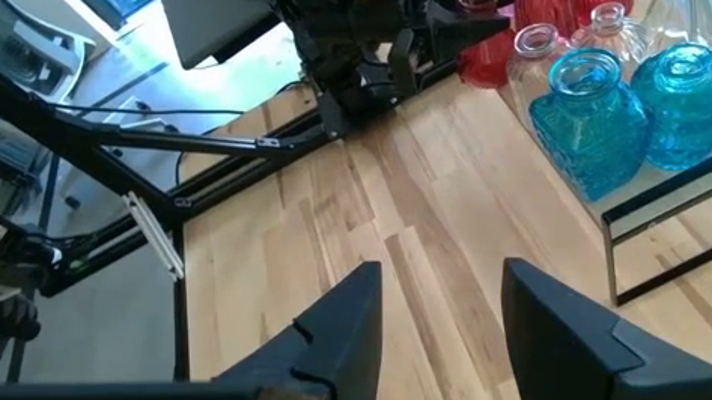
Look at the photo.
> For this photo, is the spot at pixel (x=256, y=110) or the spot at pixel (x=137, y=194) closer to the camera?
the spot at pixel (x=137, y=194)
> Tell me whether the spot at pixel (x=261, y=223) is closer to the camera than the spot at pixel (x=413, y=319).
no
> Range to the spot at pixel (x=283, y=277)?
27 inches
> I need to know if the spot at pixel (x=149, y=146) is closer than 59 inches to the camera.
yes
